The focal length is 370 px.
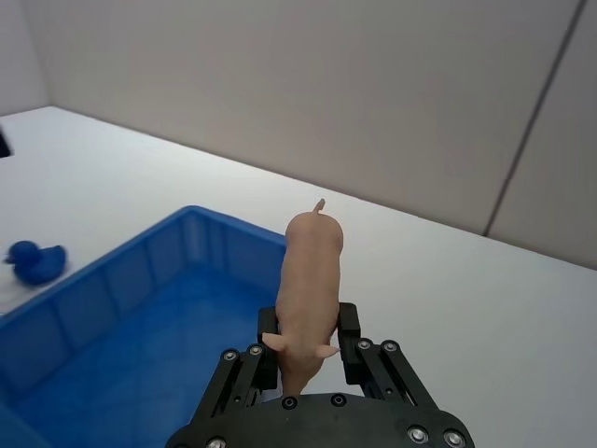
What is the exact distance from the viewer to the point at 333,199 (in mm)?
572

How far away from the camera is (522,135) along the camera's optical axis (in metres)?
0.436

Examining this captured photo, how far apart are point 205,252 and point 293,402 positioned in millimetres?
316

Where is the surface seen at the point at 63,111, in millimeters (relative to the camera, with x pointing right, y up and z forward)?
(-528, 256, 826)

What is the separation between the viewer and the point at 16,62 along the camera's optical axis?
0.776m

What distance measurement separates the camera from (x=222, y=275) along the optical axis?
0.406 meters

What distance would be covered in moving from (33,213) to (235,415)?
1.703 ft

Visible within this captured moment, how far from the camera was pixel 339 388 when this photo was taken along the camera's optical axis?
0.305m

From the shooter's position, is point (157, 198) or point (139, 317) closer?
point (139, 317)

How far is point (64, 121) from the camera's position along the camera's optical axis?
0.773 meters

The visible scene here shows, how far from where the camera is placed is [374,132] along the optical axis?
1.721ft

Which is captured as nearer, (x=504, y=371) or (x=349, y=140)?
(x=504, y=371)

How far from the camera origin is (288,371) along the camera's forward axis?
0.152 m

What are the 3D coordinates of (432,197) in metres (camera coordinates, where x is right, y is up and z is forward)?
(0.196, 0.039, 0.528)

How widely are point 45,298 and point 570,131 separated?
0.541 m

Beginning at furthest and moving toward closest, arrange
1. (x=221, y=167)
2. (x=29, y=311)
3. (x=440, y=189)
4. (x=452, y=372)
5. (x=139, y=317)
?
1. (x=221, y=167)
2. (x=440, y=189)
3. (x=139, y=317)
4. (x=452, y=372)
5. (x=29, y=311)

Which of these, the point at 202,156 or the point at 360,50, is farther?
the point at 202,156

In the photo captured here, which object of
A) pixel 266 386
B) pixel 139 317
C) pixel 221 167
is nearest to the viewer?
pixel 266 386

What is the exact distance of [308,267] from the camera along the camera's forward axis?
168 millimetres

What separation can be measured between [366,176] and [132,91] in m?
0.495

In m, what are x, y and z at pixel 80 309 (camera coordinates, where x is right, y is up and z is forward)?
(-0.179, -0.071, 0.303)

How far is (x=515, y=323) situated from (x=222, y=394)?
0.356m

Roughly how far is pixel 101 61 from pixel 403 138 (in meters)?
0.614
